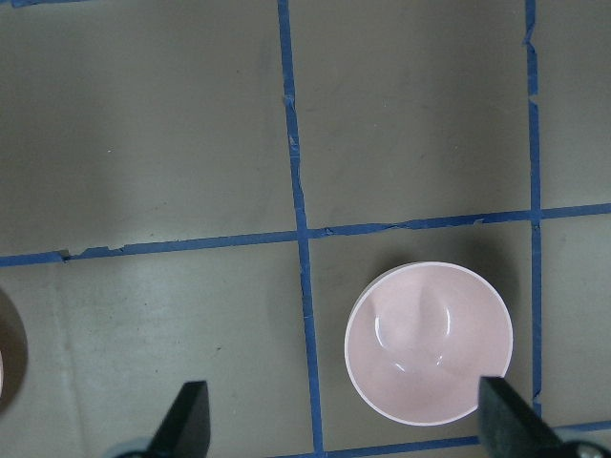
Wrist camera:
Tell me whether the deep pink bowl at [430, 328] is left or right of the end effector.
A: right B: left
A
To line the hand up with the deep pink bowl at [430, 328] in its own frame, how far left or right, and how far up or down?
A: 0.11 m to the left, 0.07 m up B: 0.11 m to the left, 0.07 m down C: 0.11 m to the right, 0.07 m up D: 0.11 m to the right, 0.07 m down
D
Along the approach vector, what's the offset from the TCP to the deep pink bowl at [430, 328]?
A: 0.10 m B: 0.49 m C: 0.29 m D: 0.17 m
C
